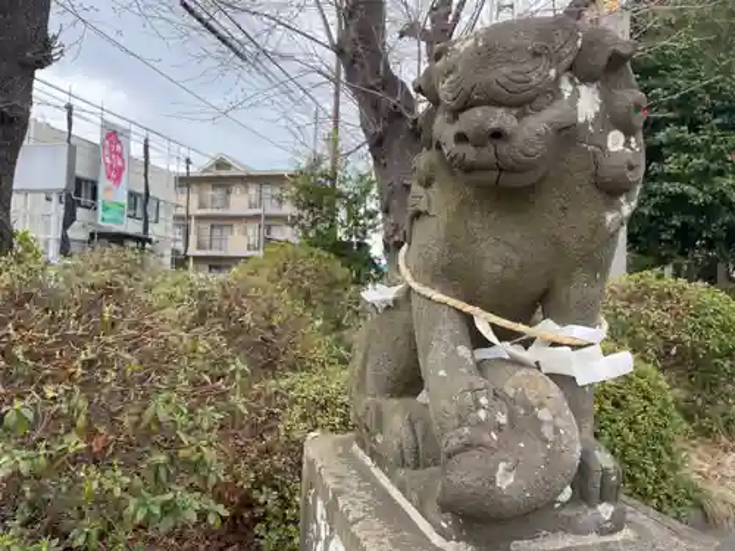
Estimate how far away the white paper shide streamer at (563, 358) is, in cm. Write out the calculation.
Endpoints: (473, 354), (633, 357)
Actual span: about 30.5 cm
Span in pixels = sqrt((633 - 473)^2 + (357 - 354)^2) = 160 px
Focal length: about 670 px
Distance = focal length * actual span / span in pixels = 670 * 30.5 / 160 = 127.7 cm
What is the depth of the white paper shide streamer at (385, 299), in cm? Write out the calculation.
Endpoints: (359, 293), (402, 294)
Actual span: about 10.2 cm
Span in pixels = sqrt((402 - 359)^2 + (294 - 293)^2) = 43 px
Distance = focal length * actual span / span in pixels = 670 * 10.2 / 43 = 158.9 cm
